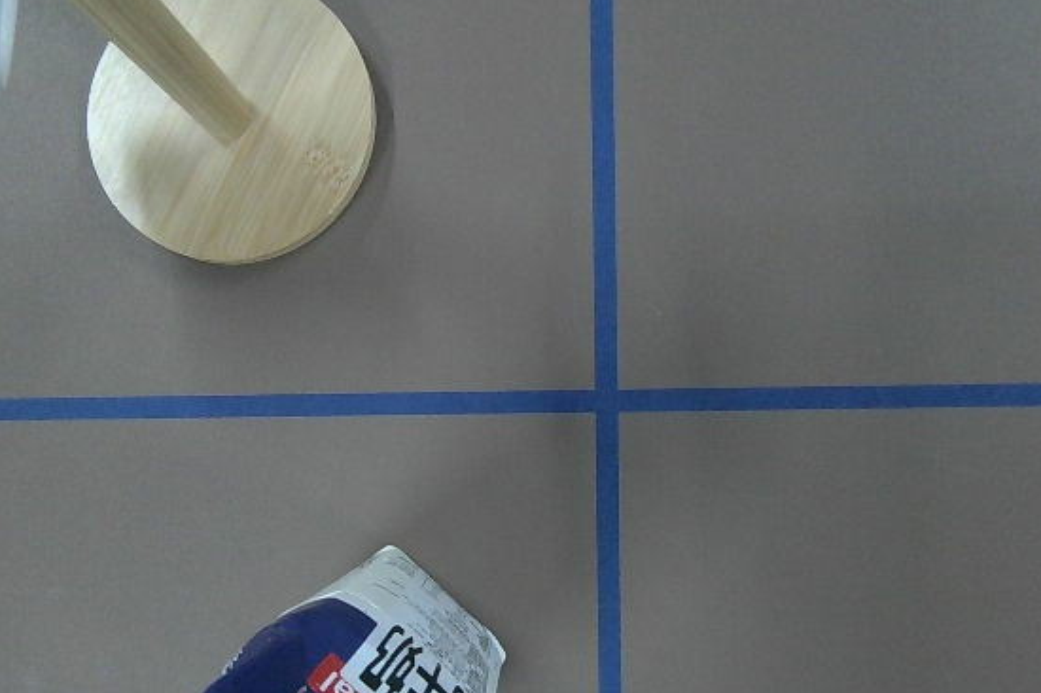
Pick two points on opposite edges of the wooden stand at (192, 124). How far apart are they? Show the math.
Actual size ≈ 12.6 cm
Endpoints: (88, 124), (373, 124)
Size in pixels = 373 - 88 = 285 px
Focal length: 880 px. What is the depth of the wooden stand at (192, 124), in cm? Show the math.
Distance = focal length × actual size / size in pixels = 880 × 12.6 / 285 = 38.9 cm
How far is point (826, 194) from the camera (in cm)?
38.2
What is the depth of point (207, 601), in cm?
39.4
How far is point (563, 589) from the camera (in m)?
0.387
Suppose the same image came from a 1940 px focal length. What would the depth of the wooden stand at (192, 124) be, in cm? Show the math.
Distance = focal length × actual size / size in pixels = 1940 × 12.6 / 285 = 85.8 cm
